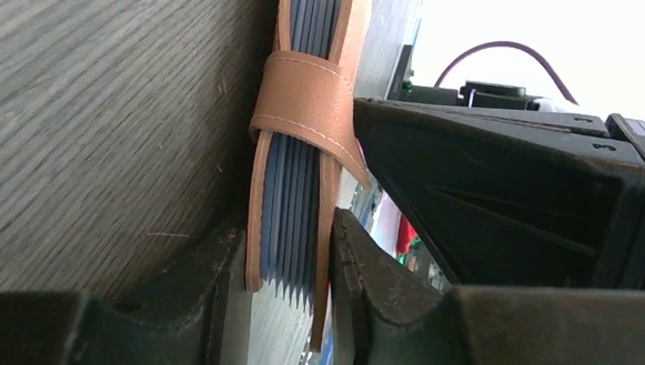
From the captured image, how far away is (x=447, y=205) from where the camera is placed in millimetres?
149

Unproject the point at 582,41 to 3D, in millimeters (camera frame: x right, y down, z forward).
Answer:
(386, -211, 722)

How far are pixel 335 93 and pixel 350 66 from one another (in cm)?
1.6

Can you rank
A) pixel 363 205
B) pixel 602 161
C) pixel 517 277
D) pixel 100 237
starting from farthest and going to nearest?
1. pixel 363 205
2. pixel 517 277
3. pixel 602 161
4. pixel 100 237

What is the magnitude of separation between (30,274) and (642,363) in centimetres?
7.9

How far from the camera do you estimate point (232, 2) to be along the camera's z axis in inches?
5.04

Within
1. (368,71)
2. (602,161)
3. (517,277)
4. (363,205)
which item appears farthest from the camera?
(363,205)

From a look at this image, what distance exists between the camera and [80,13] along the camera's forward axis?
0.247 ft

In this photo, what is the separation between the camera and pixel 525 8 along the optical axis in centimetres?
71.2

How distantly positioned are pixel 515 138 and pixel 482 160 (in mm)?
12

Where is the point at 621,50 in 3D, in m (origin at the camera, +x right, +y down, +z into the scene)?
(0.436, -0.194, 0.712)

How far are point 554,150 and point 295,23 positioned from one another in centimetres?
7.9

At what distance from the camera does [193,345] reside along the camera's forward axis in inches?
2.46

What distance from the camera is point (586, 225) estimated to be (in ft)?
0.426

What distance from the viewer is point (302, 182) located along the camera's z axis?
0.131 meters

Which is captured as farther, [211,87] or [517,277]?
[517,277]

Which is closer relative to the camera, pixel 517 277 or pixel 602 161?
pixel 602 161

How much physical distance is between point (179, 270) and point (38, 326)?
6.0cm

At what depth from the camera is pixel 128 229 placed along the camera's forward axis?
98mm

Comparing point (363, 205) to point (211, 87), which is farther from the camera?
point (363, 205)

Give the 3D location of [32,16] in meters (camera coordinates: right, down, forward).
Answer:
(-0.043, -0.024, 0.066)

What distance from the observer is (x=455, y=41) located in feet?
2.559
